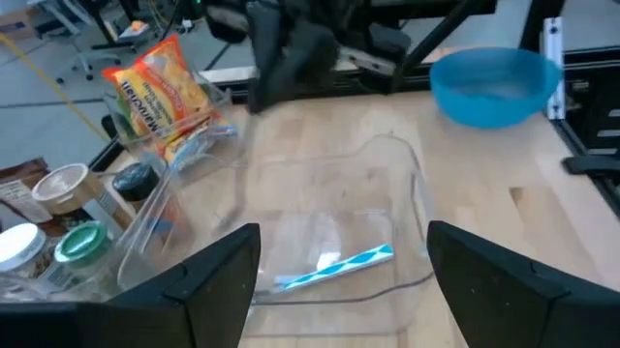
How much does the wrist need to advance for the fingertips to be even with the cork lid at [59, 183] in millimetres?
Around 220 mm to go.
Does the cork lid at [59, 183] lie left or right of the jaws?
Left, judging by the image.
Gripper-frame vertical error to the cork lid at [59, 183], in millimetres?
Go 67 mm down.
